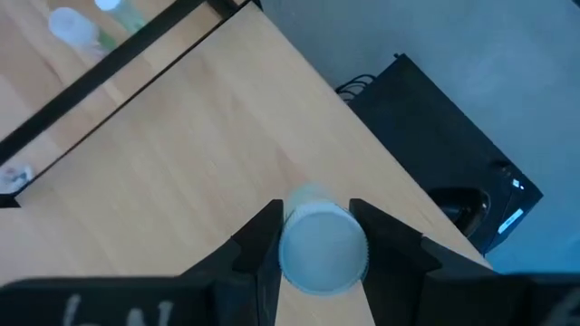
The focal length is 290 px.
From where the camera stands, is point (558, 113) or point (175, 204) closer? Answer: point (175, 204)
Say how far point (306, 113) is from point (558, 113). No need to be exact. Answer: approx. 144 centimeters
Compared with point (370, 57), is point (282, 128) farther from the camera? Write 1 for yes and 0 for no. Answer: 0
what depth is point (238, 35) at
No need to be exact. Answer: approx. 19 centimeters
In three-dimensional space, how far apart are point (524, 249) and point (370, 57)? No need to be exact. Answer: approx. 95 centimeters
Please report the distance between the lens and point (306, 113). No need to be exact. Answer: approx. 18 centimeters
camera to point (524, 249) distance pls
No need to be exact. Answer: approx. 111 centimeters
